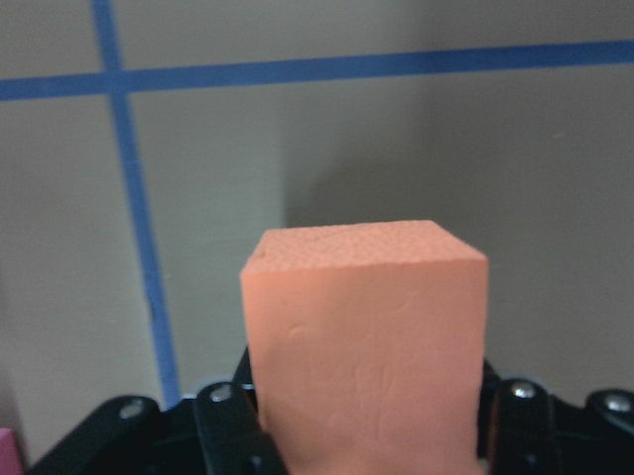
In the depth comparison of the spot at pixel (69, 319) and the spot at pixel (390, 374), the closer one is the spot at pixel (390, 374).
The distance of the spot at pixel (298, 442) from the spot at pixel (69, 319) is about 202mm.
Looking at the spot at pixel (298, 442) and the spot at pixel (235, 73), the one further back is the spot at pixel (235, 73).
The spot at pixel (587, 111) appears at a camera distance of 208mm.
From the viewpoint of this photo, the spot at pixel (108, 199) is 225mm away.
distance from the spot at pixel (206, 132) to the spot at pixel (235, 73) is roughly 30mm
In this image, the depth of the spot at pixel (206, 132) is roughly 217mm.
